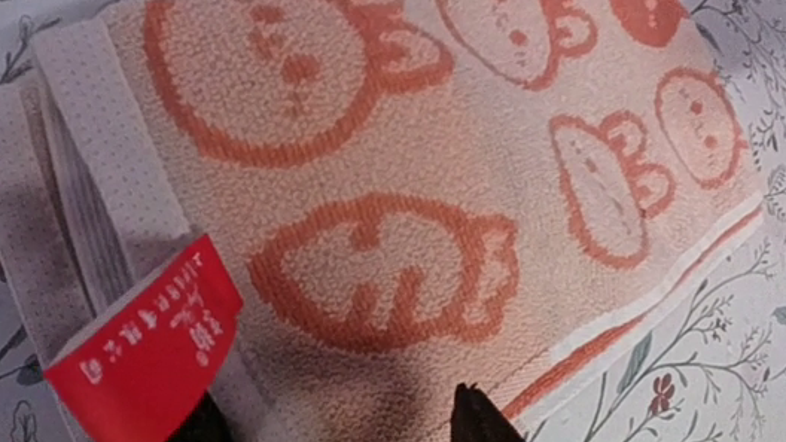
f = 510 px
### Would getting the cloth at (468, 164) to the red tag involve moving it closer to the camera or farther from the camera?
closer

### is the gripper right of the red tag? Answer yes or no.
Yes

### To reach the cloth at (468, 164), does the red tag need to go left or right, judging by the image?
right

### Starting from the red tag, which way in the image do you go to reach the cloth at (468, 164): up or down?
up

